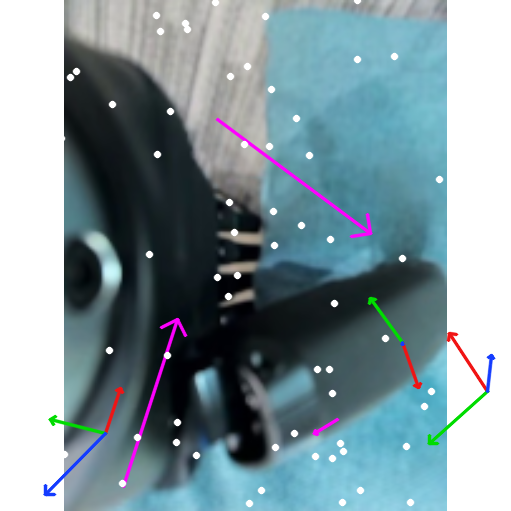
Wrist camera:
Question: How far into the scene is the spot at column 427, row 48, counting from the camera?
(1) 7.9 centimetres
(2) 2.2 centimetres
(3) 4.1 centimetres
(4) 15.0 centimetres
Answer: (4)

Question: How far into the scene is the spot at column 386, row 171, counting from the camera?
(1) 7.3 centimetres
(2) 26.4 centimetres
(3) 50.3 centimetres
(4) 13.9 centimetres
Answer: (4)

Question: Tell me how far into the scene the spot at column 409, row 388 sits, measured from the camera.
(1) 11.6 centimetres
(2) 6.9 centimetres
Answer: (1)

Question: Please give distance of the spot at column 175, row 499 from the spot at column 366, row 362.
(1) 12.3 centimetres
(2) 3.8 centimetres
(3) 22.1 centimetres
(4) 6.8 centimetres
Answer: (1)

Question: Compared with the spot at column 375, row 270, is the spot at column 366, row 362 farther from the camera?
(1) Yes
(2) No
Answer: (2)

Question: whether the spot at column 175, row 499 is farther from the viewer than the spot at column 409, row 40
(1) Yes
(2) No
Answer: (2)

